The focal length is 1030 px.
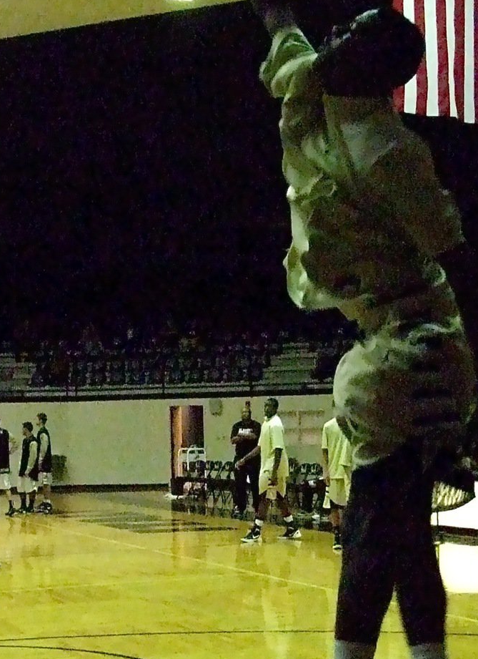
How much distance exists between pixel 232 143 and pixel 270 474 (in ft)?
15.0

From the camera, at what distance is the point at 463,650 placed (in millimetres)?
5289

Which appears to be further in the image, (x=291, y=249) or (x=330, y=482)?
(x=330, y=482)

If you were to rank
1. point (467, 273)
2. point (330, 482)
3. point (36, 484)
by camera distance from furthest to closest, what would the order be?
point (36, 484) → point (330, 482) → point (467, 273)

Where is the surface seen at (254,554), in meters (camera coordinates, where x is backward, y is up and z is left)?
(-10.27, -2.21, -0.15)

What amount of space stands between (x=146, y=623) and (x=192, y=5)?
6.02 m

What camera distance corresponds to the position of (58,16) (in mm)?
10021

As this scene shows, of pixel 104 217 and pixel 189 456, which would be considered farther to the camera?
pixel 189 456

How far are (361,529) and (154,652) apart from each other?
3580mm

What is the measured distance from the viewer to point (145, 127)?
13.2 metres

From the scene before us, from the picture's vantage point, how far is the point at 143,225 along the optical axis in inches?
694

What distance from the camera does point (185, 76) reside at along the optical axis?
39.0ft

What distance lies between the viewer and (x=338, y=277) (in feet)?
6.55

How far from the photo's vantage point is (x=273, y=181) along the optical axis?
14833mm

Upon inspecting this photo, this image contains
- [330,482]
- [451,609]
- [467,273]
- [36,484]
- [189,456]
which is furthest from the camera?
[189,456]

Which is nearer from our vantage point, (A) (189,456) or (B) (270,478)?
(B) (270,478)

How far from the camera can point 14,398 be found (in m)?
22.5

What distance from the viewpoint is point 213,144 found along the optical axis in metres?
13.6

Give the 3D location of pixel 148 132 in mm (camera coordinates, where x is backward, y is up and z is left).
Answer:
(-13331, 2560, 1178)

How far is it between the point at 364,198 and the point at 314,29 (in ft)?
29.3

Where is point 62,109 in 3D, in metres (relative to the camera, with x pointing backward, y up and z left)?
(-12.75, 2.74, 2.19)

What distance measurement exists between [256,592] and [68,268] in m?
14.2

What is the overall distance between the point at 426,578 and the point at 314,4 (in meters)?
8.81
